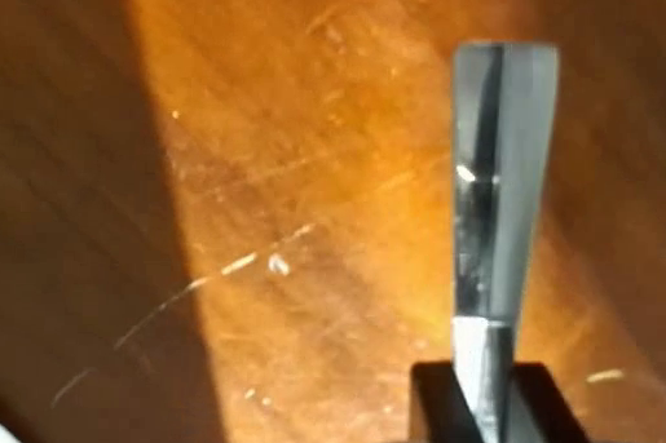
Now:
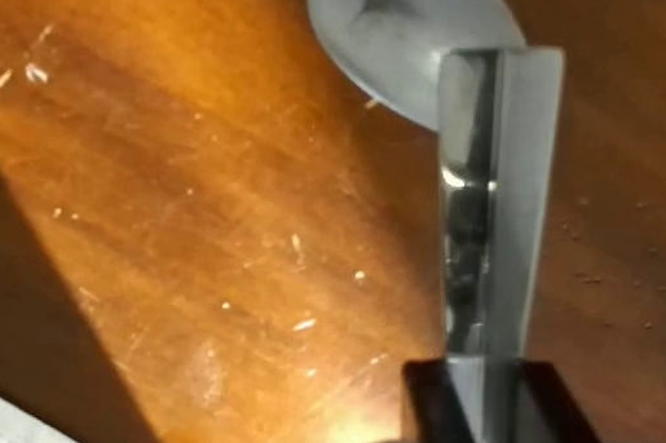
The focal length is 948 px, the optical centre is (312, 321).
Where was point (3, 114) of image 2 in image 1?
[231, 292]
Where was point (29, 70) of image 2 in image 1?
[272, 259]
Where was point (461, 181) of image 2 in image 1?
moved
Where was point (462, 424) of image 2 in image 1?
on the gripper
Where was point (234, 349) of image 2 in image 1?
out of view
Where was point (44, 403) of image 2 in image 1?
out of view
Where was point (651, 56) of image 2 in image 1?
out of view
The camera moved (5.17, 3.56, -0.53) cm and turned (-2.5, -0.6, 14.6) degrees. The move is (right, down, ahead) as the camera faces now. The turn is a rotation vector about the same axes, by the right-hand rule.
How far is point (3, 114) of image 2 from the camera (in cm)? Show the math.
Same point in image 1: (231, 292)
Lens distortion: small
Without the rotation = (231, 292) rotated by (2.5, 0.6, -14.6) degrees = (231, 271)
Parallax in x = 231 − 3 = 228 px
Pixels from centre = 231 − 312 = -81 px
Depth = (focal length × move right − pixels from centre × move ahead) / parallax = (948 × 5.17 − (-81) × (-0.53)) / 228 = (4901.16 − 42.93) / 228 = 4858.23 / 228 = 21.3 cm
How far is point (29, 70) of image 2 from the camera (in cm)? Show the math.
Same point in image 1: (272, 259)
Lens distortion: small
Without the rotation = (272, 259) rotated by (2.5, 0.6, -14.6) degrees = (262, 229)
Parallax in x = 262 − 29 = 233 px
Pixels from centre = 262 − 312 = -50 px
Depth = (focal length × move right − pixels from centre × move ahead) / parallax = (948 × 5.17 − (-50) × (-0.53)) / 233 = (4901.16 − 26.5) / 233 = 4874.66 / 233 = 20.9 cm
